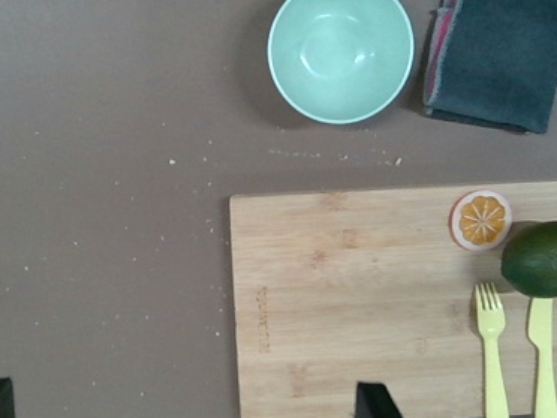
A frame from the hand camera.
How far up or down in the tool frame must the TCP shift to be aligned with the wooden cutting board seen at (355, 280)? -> down: 2.9 in
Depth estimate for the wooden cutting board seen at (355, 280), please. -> 21.5 in
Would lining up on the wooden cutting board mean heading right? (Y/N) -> Y
